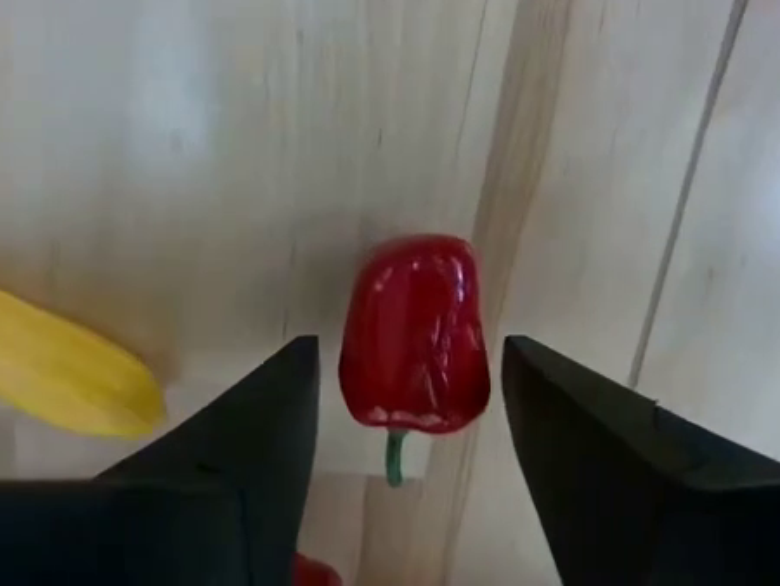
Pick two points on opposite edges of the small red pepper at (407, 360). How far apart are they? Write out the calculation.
Real span ≈ 2.5 cm
Edges: (340, 368), (485, 351)
Span in the image = √((485 − 340)² + (368 − 351)²) = 146 px
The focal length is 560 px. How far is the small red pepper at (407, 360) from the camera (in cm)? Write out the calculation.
Distance from the camera = focal length × real span / span in the image = 560 × 2.5 / 146 = 9.6 cm
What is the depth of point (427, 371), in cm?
9.5
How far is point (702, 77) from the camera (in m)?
0.11
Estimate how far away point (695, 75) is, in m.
0.11
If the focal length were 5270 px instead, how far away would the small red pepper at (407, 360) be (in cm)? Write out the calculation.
Distance from the camera = focal length × real span / span in the image = 5270 × 2.5 / 146 = 90.2 cm
